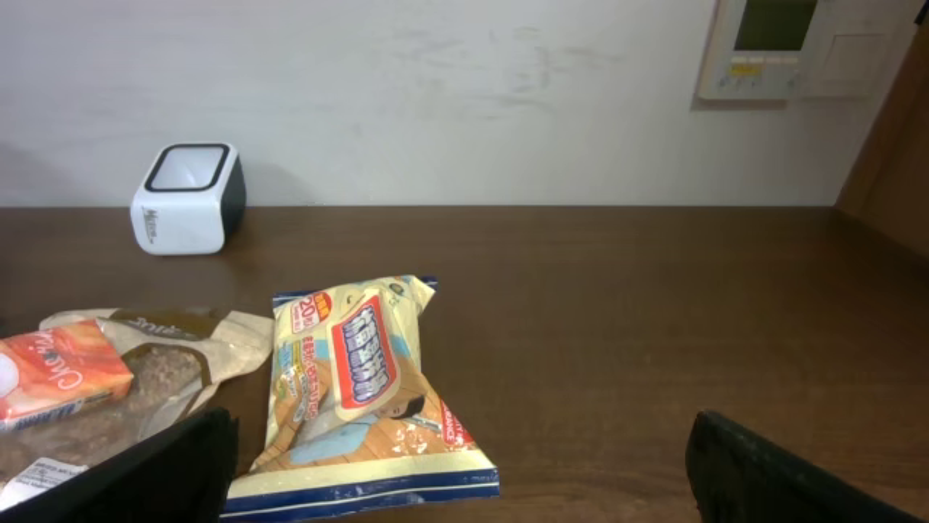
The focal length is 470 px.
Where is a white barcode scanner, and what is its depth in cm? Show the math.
Position in the image: (189, 202)
Endpoints: (134, 199), (246, 199)
Span in the image = 246 - 134 = 112 px
True span ~ 11.8 cm
Distance from the camera = focal length * true span / span in the image = 470 * 11.8 / 112 = 49.5 cm
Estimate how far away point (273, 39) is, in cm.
52.8
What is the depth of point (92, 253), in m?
0.499
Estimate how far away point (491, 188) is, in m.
0.628
